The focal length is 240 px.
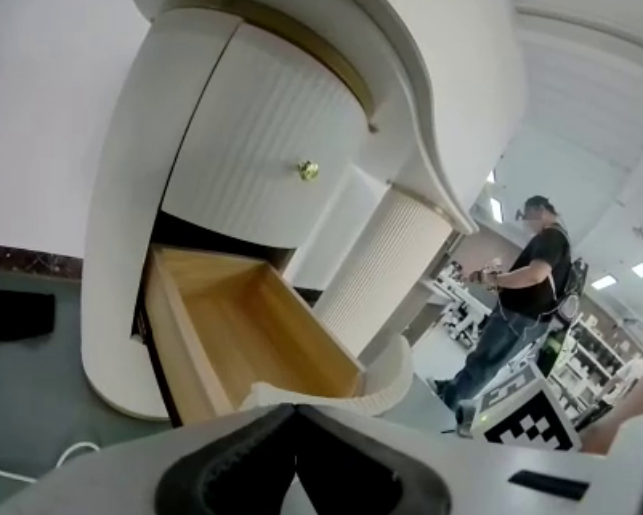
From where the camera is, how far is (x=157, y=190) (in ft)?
0.769

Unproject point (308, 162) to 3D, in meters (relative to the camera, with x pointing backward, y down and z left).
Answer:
(-0.276, -0.110, 0.014)

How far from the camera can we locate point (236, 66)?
204 millimetres

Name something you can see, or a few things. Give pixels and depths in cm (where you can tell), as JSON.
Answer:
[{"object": "person", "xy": [521, 297]}, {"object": "drawer", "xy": [244, 340], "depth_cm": 37.5}]

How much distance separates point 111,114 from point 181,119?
1.595 ft

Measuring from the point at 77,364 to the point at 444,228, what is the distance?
1.132 meters

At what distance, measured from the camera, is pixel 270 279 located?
1.432 ft

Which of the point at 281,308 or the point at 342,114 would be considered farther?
the point at 281,308

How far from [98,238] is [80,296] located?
1.599 feet

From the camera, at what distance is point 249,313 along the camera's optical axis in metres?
0.435

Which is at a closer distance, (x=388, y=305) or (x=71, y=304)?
(x=71, y=304)

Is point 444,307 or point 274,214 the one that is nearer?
point 274,214

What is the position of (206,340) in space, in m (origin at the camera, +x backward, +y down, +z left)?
(-0.328, 0.126, 0.176)

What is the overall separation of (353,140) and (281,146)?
118 mm

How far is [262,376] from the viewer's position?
32.7cm

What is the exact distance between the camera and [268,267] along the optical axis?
0.443 m

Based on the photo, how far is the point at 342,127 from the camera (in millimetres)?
289

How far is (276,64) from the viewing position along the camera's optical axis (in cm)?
21.3
